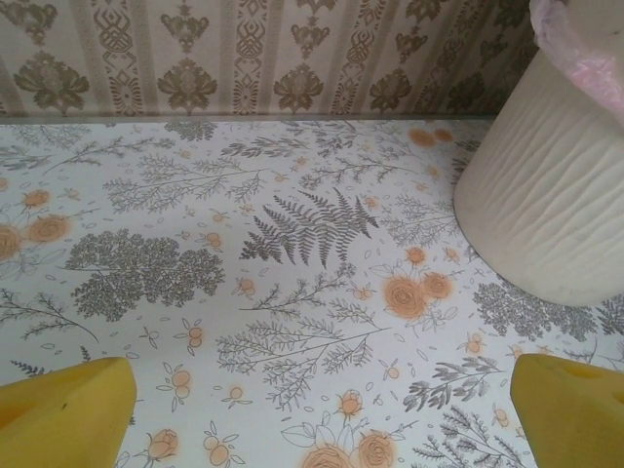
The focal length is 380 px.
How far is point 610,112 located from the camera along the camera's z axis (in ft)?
0.967

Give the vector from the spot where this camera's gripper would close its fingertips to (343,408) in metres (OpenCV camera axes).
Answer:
(0.021, 0.102, 0.205)

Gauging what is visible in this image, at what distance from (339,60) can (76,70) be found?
306 millimetres

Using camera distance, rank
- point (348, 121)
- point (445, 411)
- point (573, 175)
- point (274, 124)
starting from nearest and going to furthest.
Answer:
point (445, 411), point (573, 175), point (274, 124), point (348, 121)

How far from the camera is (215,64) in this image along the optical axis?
448mm

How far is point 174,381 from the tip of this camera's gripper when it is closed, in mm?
230

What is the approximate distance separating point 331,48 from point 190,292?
1.127ft

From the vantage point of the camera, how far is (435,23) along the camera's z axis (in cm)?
48.8

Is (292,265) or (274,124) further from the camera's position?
(274,124)

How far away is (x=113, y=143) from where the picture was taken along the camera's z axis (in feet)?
1.341

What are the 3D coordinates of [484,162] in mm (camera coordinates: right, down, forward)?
(193, -83, 433)

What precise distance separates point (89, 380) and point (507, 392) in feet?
1.169

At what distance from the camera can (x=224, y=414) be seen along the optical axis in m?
0.277

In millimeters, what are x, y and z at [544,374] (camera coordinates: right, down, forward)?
(50, 31, 82)

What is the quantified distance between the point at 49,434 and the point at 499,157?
1.452 ft

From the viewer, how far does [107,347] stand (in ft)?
0.940

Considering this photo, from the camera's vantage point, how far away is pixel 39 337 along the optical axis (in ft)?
0.919

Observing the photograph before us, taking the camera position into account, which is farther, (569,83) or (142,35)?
(142,35)

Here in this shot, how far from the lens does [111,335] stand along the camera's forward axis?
0.292 meters

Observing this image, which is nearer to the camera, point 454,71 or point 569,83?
point 569,83

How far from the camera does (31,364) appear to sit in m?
0.269

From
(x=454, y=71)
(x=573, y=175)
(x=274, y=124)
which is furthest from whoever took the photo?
(x=454, y=71)

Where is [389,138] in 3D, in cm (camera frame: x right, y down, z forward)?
(10.2, -13.2, 52.3)

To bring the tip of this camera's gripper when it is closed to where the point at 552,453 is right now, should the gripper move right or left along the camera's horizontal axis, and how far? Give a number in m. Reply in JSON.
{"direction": "right", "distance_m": 0.049}

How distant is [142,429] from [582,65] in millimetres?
426

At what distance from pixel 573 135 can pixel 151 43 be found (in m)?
0.428

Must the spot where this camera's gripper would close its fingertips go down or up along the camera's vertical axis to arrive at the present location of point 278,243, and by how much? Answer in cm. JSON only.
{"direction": "up", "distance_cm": 2.6}
